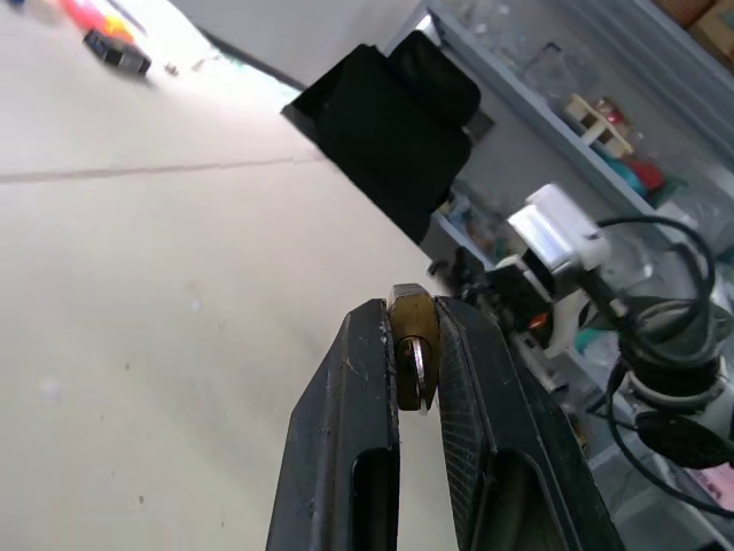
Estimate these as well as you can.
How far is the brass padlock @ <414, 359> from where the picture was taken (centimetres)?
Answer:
8.7 cm
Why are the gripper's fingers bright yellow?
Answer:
They aren't yellow; they're black.
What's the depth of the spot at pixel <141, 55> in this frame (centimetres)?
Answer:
37.2 cm
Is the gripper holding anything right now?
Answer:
Yes, it is holding a small brass-colored object with a silver metal piece sticking out of it.
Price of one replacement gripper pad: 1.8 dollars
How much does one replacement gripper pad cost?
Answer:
One replacement gripper pad costs 1.8 dollars.
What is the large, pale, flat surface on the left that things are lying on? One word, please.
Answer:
Table
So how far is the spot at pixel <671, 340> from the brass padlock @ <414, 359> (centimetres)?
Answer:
30.0 cm
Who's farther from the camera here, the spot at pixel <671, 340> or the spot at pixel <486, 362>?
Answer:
the spot at pixel <671, 340>
